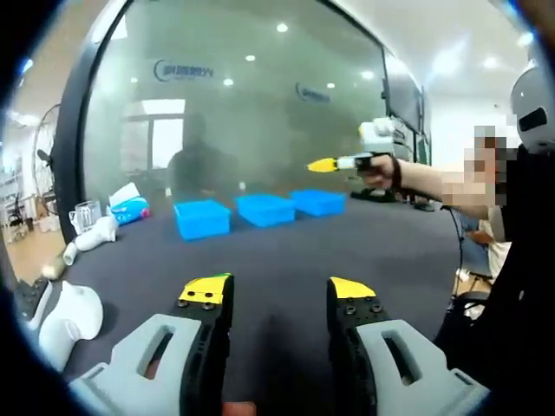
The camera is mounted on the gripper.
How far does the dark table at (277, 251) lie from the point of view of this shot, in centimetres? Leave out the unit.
32.5
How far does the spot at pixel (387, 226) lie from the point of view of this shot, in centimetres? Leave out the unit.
44.0
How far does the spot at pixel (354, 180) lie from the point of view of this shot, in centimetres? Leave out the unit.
112.2
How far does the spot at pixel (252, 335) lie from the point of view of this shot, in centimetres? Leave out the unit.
14.0
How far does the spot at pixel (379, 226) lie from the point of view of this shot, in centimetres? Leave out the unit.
44.5
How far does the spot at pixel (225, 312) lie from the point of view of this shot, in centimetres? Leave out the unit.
7.8
